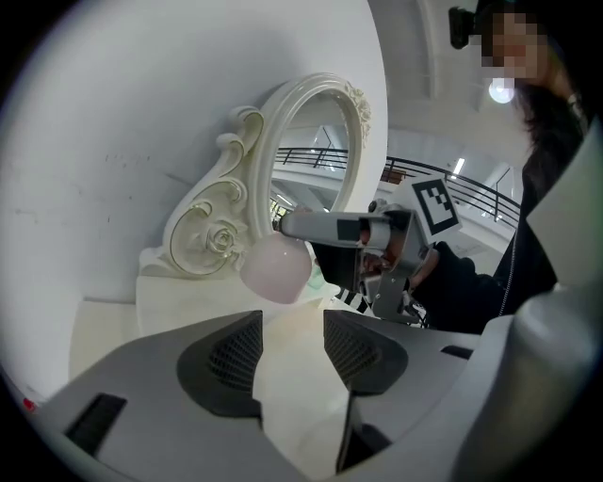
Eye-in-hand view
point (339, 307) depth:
24.0 in
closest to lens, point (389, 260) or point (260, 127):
point (389, 260)
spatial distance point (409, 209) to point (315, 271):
16.9 in
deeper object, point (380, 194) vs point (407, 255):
point (380, 194)
